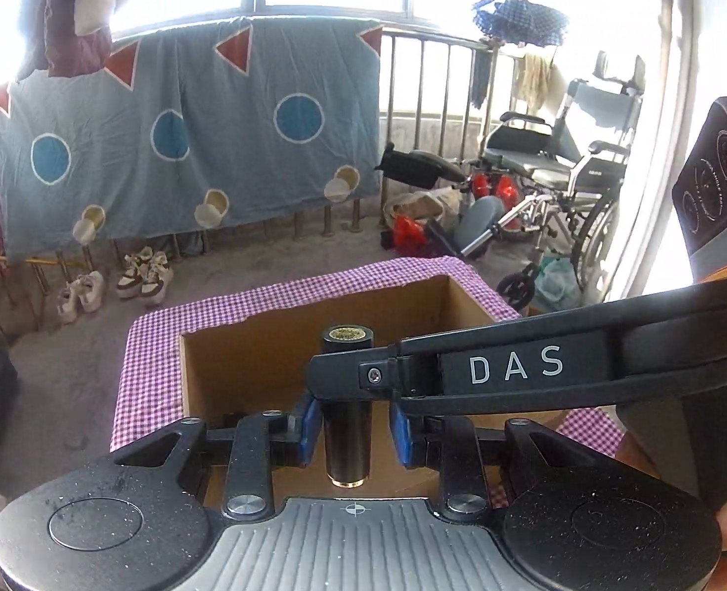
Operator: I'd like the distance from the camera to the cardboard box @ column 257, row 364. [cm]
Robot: It's 37.0 centimetres away.
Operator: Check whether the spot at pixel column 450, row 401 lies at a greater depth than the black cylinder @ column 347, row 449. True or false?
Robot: false
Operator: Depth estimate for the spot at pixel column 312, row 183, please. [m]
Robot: 1.519 metres.
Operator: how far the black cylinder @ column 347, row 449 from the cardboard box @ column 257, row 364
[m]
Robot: Around 0.266 metres.
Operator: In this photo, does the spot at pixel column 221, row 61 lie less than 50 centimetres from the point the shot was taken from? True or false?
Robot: false
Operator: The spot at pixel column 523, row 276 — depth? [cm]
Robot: Estimated at 121.1 centimetres.
